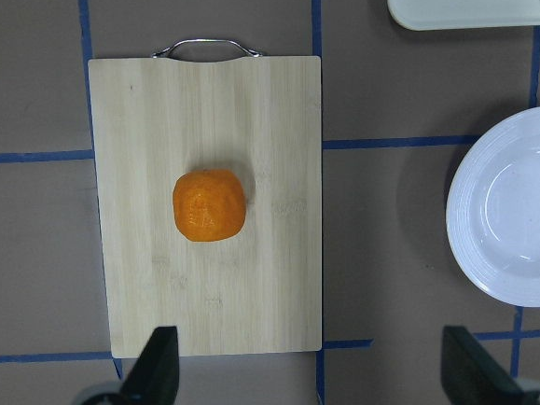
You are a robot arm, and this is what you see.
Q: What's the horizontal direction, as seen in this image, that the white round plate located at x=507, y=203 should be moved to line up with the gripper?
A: left
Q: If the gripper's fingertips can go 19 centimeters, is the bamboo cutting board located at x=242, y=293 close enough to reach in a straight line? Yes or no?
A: no
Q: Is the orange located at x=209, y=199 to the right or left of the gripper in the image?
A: left
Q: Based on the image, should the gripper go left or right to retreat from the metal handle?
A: right
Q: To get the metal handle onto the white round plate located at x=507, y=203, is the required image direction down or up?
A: down
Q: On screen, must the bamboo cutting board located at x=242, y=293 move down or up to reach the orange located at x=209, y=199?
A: up
